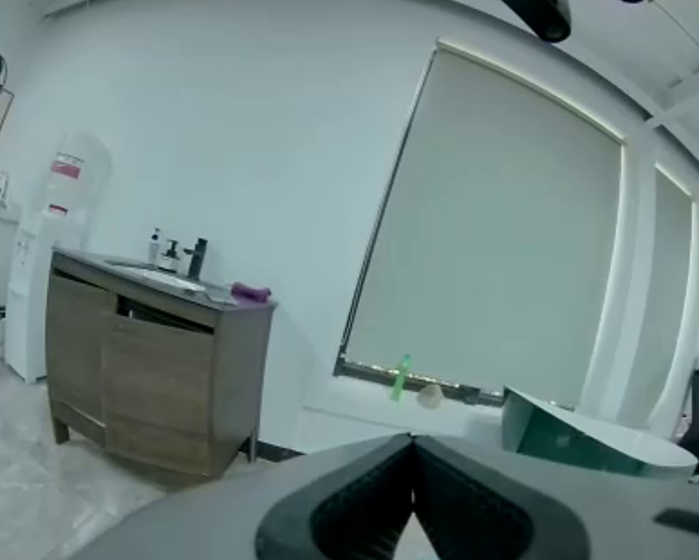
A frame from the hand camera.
Q1. Which is farther away in this picture, the green-sided desk at 568,429 or the white wall at 251,140?
A1. The white wall.

Q2. Can you tell how far pixel 335,201 is from the camera?
A2. Approximately 1.24 meters.

Q3. In three-dimensional space, how far apart are pixel 345,96 and pixel 335,201?
A3. Approximately 0.57 meters.

Q4. Calculate the distance from the green-sided desk at 568,429 to the white wall at 251,140.
A4. Approximately 1.74 meters.

Q5. Of pixel 542,289 and pixel 156,302, which has the smaller depth?
A5. Pixel 156,302.

